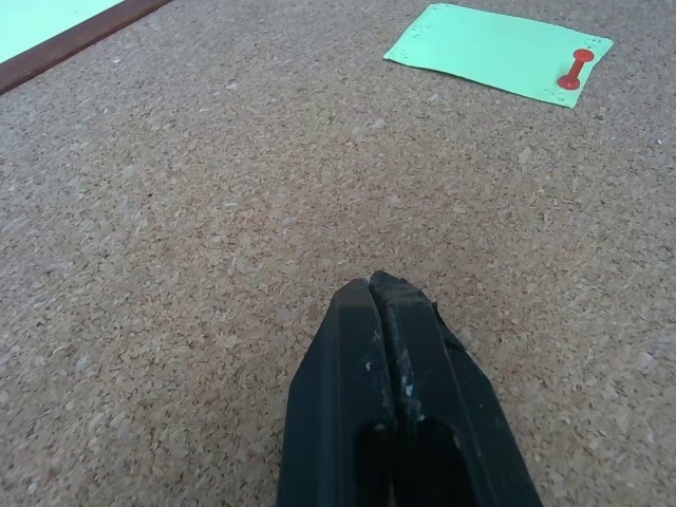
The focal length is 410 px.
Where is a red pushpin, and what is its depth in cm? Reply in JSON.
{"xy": [574, 69], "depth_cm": 14.8}
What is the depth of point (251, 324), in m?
0.102
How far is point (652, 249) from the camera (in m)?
0.110
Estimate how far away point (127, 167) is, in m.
0.135
